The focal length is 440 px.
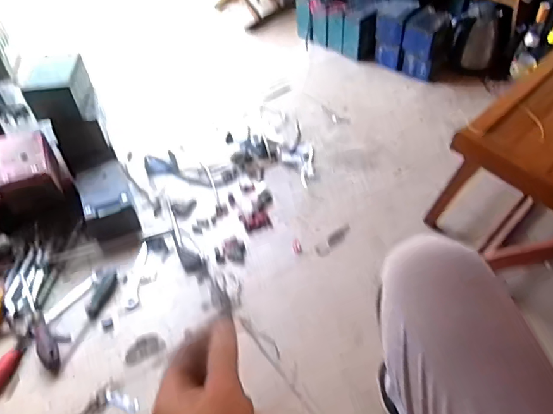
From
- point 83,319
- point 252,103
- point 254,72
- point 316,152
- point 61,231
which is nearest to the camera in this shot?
point 83,319

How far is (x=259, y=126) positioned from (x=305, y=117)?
14.1 centimetres

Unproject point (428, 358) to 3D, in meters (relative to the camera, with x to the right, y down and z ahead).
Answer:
(0.148, 0.145, 0.429)

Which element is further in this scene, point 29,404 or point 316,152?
point 316,152

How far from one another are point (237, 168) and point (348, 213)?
322 mm

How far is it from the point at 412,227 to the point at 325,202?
0.720ft

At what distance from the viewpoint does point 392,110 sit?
1312mm

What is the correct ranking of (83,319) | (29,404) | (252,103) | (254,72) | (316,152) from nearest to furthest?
(29,404) → (83,319) → (316,152) → (252,103) → (254,72)

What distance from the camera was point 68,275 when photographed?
100.0 cm

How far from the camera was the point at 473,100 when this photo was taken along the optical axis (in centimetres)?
130.2

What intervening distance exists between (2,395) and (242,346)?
16.35 inches

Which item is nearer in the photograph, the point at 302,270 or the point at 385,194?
the point at 302,270

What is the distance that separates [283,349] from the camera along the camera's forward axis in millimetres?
872

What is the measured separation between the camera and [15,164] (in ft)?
3.17

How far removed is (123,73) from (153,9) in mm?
496

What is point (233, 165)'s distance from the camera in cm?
118.2

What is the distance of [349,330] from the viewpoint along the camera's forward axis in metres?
0.89

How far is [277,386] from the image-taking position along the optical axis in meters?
0.83

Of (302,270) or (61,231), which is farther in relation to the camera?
(61,231)

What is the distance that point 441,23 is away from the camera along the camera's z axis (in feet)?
4.36

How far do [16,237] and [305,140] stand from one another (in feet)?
2.37

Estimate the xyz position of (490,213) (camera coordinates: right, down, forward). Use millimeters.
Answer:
(531, 16, 1043)

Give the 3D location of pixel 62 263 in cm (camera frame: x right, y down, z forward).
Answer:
(-44.8, 11.4, 101.8)
